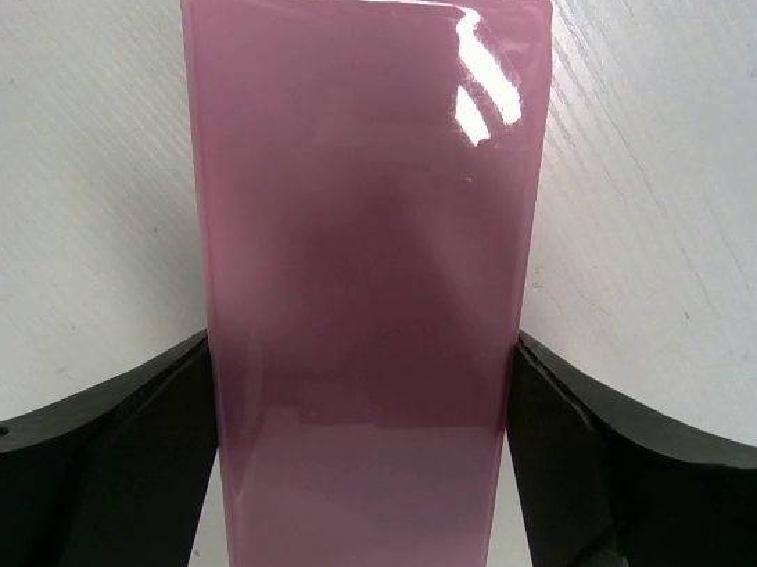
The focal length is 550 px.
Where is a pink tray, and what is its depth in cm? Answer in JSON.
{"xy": [369, 118], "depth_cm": 10.8}
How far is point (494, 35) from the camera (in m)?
0.104
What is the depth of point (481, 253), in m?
0.120
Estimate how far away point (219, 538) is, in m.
0.243
